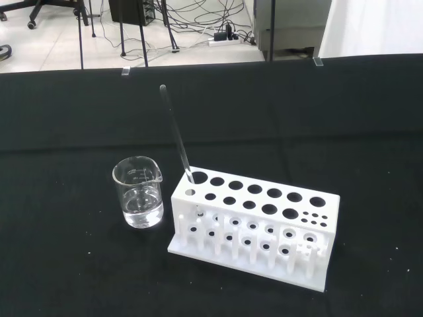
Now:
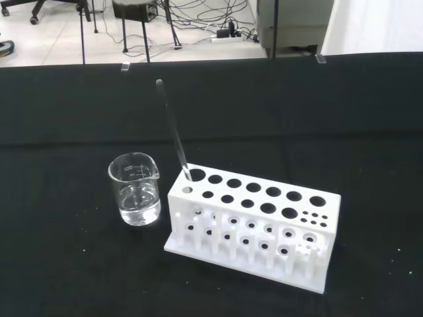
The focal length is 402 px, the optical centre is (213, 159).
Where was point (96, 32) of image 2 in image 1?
[93, 36]
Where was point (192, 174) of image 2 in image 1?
[194, 177]
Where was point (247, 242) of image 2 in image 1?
[249, 242]
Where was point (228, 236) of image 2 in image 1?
[230, 237]
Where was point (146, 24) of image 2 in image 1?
[144, 27]
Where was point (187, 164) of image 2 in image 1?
[189, 167]
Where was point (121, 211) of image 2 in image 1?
[125, 213]
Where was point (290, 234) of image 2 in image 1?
[291, 235]
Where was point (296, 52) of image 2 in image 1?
[293, 54]
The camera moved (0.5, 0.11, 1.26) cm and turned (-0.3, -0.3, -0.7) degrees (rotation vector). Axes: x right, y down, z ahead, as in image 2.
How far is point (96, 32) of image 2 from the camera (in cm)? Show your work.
Match in image 1: (93, 36)
Lens distortion: small
Without the rotation = (93, 36) rotated by (0.3, 0.3, 0.7) degrees = (97, 32)
Shift in x = 97 − 96 = 1 px, too small to triangulate
Depth ≈ 297.7 cm
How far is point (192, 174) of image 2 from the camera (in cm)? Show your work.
Match in image 1: (194, 177)
Lens distortion: small
Without the rotation = (194, 177) rotated by (0.3, 0.3, 0.7) degrees = (196, 175)
Shift in x = 196 − 192 = 4 px, too small to triangulate
Depth ≈ 60.7 cm
